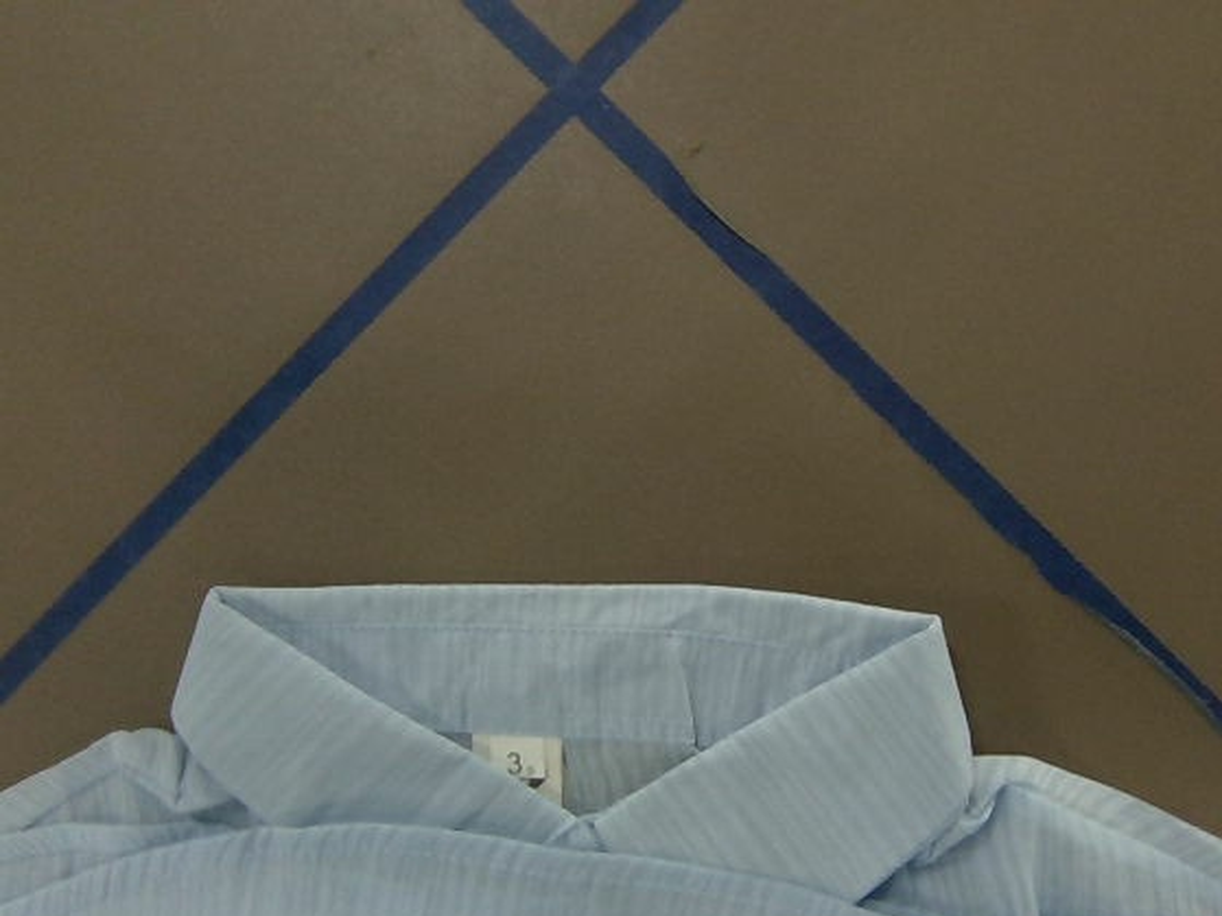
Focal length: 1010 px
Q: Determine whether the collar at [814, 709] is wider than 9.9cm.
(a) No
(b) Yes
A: a
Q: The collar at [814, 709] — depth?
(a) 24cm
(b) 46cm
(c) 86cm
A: a
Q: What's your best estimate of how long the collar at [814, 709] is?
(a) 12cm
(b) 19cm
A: b
